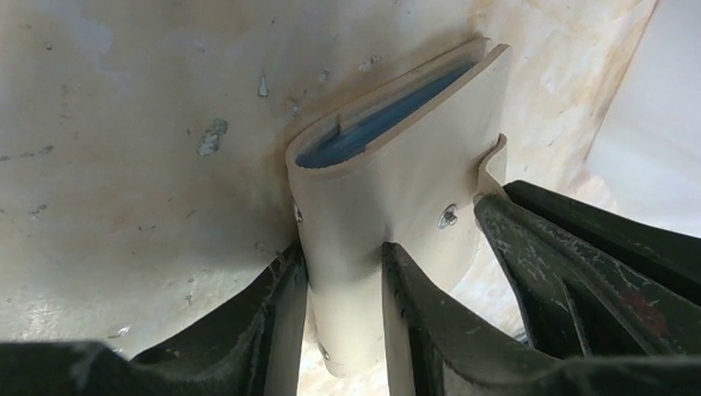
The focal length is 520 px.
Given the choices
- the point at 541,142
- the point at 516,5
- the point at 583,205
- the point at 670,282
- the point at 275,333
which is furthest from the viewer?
the point at 541,142

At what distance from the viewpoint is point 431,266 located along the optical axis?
0.181 meters

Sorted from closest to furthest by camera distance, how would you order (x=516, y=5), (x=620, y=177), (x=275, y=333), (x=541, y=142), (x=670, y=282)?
(x=275, y=333) → (x=670, y=282) → (x=516, y=5) → (x=541, y=142) → (x=620, y=177)

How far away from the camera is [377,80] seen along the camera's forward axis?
0.434ft

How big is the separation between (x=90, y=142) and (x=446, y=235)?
0.387ft

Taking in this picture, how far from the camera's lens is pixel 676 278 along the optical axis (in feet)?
0.347

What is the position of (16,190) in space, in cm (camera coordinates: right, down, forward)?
(-5.7, -0.1, 8.6)

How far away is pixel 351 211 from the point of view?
0.126m

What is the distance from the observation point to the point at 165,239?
0.115 m

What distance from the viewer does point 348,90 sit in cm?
12.7

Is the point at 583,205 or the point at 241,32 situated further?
the point at 583,205

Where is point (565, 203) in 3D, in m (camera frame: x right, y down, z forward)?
(0.056, 0.001, 0.136)

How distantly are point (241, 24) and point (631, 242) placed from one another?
0.096m

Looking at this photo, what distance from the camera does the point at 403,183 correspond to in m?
0.135

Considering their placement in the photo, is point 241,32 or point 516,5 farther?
point 516,5

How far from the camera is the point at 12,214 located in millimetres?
88

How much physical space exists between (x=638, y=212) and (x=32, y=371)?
29.0cm

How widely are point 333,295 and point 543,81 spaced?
0.384ft

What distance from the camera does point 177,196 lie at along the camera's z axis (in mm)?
110

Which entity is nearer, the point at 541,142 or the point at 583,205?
the point at 583,205

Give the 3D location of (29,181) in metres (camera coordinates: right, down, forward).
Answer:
(-0.055, -0.003, 0.087)

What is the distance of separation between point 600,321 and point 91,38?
0.115m

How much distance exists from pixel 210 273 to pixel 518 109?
13.0 centimetres
